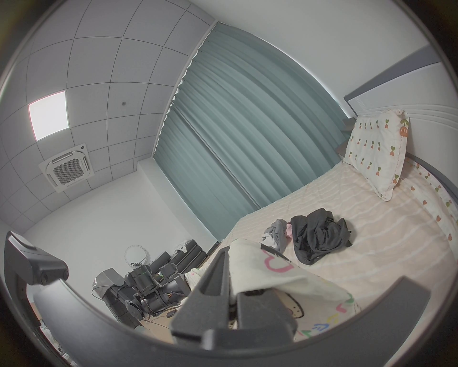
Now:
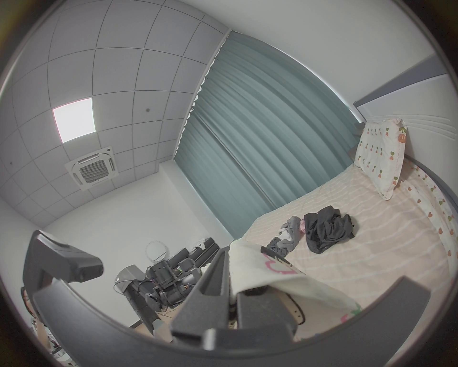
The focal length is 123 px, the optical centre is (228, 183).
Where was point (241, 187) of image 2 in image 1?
[222, 187]
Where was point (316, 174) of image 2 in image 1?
[302, 172]
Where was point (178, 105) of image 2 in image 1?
[157, 98]
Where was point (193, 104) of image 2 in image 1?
[173, 98]
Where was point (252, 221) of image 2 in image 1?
[235, 221]
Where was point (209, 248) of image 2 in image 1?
[191, 251]
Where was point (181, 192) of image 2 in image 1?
[161, 193]
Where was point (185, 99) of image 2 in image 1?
[165, 92]
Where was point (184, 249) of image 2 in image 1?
[165, 252]
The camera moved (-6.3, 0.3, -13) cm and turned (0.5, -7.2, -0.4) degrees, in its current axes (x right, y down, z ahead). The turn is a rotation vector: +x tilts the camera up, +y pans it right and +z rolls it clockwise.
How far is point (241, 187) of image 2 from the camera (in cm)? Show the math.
In image 1: (222, 187)
Lens distortion: small
Without the rotation = (222, 187) rotated by (-0.5, 7.2, 0.4) degrees = (237, 188)
Shift in x = 237 - 241 = -4 px, too small to triangulate
Depth: about 227.3 cm
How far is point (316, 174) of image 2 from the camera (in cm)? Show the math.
In image 1: (302, 172)
Lens distortion: too large to triangulate
Depth: about 141.0 cm
